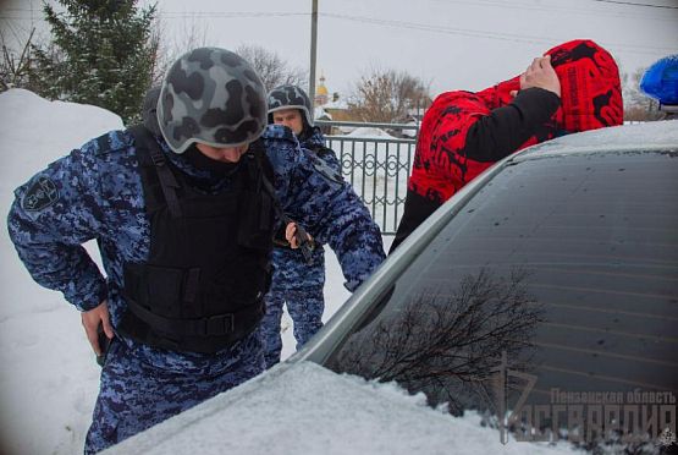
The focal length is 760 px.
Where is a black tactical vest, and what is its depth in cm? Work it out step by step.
Pixel: (199, 257)
Opposite edges: (187, 350), (253, 147)
Size in pixels = √((253 − 187)² + (350 − 147)²) = 213 px
True size ≈ 53.3 cm
Depth = focal length × true size / size in pixels = 760 × 53.3 / 213 = 190.2 cm
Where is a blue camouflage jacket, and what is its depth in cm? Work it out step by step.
Pixel: (125, 224)
Opposite edges: (11, 231), (367, 217)
Size in pixels = √((367 − 11)² + (231 − 217)²) = 356 px
True size ≈ 89.4 cm
Depth = focal length × true size / size in pixels = 760 × 89.4 / 356 = 190.9 cm
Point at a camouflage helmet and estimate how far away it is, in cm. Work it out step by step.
Pixel: (211, 100)
Opposite edges: (158, 108), (265, 93)
Size in pixels = √((265 − 158)² + (108 − 93)²) = 108 px
True size ≈ 26.1 cm
Depth = focal length × true size / size in pixels = 760 × 26.1 / 108 = 183.7 cm
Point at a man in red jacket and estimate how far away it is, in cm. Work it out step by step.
Pixel: (508, 121)
Opposite edges: (391, 246), (613, 60)
Size in pixels = √((613 − 391)² + (246 − 60)²) = 290 px
True size ≈ 81.6 cm
Depth = focal length × true size / size in pixels = 760 × 81.6 / 290 = 213.8 cm
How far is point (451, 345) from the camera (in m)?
1.485
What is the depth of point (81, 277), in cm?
197.9
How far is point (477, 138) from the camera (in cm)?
204.1
